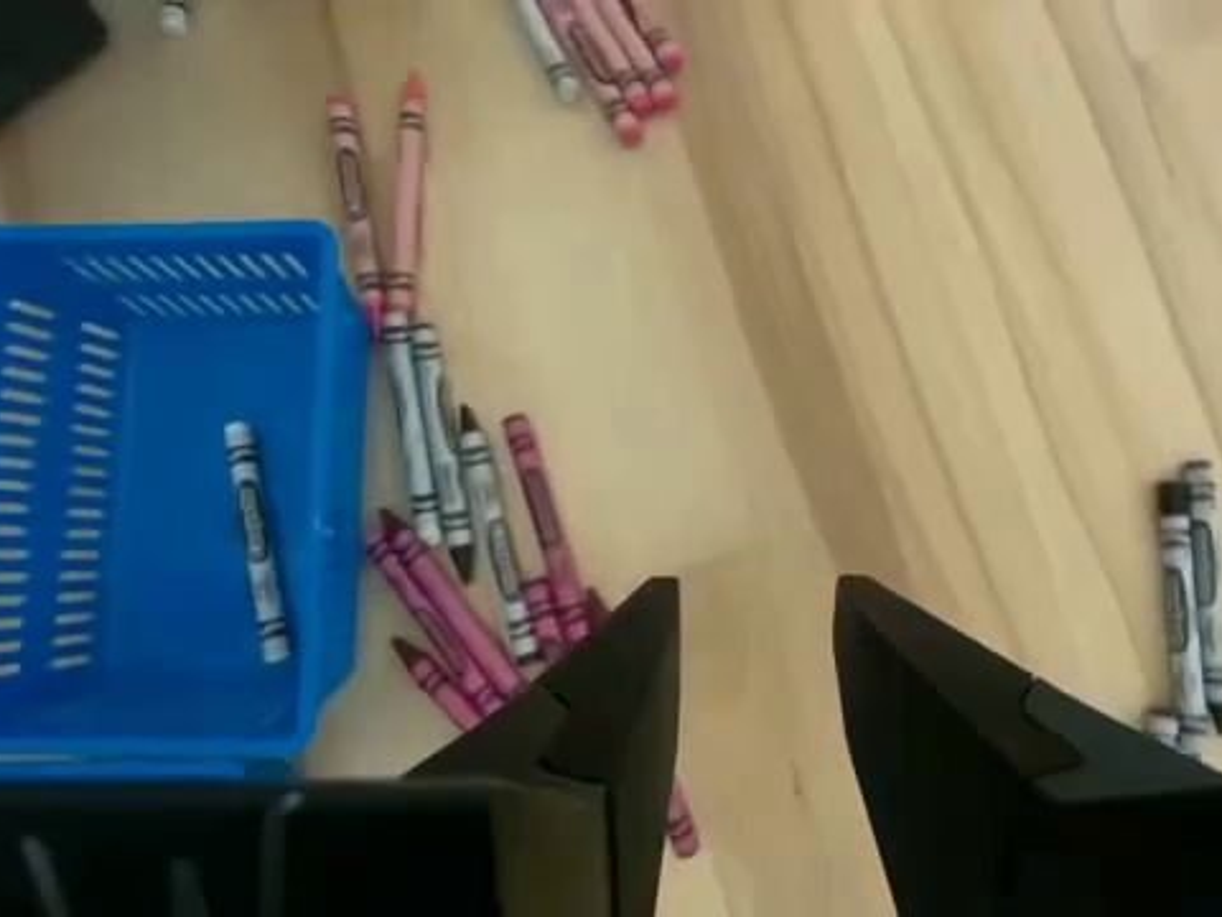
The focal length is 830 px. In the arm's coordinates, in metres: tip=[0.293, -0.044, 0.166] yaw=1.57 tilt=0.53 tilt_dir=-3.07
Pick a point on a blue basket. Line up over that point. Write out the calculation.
Blue basket: pixel (31, 485)
Spot straight below the gripper: (739, 604)
Gap right in the image ≈ -0.224 m
Gap up in the image ≈ 0.037 m
Image right, in the arm's axes = (cos(yaw), sin(yaw)) = (cos(1.57), sin(1.57)) = (0.001, 1.000)
Image up, in the arm's axes = (-sin(yaw), cos(yaw)) = (-1.000, 0.001)
Move = gap right · image right + gap up · image up = -0.224 · (0.001, 1.000) + 0.037 · (-1.000, 0.001) = (-0.037, -0.224) m
Target = tip + move = (0.293, -0.044) + (-0.037, -0.224) = (0.256, -0.268) m
Distance to move = √((-0.037)² + (-0.224)²) = 0.227 m
Already lined up (within 0.02 m)? 0.227 ≥ 0.02, so no
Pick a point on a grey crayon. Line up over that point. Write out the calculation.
Grey crayon: pixel (253, 541)
Spot straight below the gripper: (739, 604)
Gap right in the image ≈ -0.163 m
Gap up in the image ≈ 0.021 m
Image right, in the arm's axes = (cos(yaw), sin(yaw)) = (cos(1.57), sin(1.57)) = (0.001, 1.000)
Image up, in the arm's axes = (-sin(yaw), cos(yaw)) = (-1.000, 0.001)
Move = gap right · image right + gap up · image up = -0.163 · (0.001, 1.000) + 0.021 · (-1.000, 0.001) = (-0.021, -0.163) m
Target = tip + move = (0.293, -0.044) + (-0.021, -0.163) = (0.272, -0.207) m
Distance to move = √((-0.021)² + (-0.163)²) = 0.164 m
Already lined up (within 0.02 m)? 0.164 ≥ 0.02, so no
